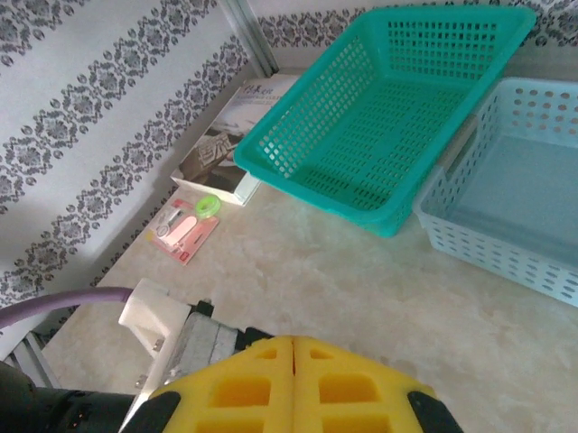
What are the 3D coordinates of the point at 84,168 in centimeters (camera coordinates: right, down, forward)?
(-36.2, -9.2, 62.3)

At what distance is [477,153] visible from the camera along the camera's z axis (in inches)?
16.80

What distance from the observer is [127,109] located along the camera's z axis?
0.65m

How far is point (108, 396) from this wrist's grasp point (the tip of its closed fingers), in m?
0.17

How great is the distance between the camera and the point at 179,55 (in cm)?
68.6

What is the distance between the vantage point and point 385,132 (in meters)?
0.55

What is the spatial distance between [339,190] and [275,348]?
1.477 ft

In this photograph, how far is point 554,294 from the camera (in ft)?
1.08

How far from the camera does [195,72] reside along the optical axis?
2.370ft

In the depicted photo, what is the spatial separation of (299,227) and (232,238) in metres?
0.11

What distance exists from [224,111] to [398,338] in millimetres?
538

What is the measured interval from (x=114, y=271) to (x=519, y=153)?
655 millimetres

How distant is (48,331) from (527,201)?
31.37 inches

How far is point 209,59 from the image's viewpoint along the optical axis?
2.417 feet

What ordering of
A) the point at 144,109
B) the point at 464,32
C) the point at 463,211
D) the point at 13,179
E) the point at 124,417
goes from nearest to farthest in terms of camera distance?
the point at 124,417, the point at 463,211, the point at 464,32, the point at 13,179, the point at 144,109

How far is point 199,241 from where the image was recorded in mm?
582

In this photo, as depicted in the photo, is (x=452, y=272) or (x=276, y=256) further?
(x=276, y=256)

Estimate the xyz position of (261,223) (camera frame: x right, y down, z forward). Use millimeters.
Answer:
(-43, 5, 553)

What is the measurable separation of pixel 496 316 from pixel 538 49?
37.9 cm

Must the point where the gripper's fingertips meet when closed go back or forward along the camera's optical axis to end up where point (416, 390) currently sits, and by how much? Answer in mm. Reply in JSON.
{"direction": "back", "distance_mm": 29}

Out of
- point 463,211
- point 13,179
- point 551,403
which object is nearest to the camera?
point 551,403

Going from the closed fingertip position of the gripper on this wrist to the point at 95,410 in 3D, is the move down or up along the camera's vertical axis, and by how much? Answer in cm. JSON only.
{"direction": "down", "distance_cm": 6.8}

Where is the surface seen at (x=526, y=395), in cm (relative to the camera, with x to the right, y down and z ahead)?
(20.8, 15.3, 30.7)

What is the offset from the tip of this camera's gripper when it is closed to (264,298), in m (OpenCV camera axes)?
(-0.034, 0.069, 0.381)

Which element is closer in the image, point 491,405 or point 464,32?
point 491,405

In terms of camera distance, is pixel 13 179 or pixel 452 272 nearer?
pixel 452 272

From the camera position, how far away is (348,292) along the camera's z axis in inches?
16.92
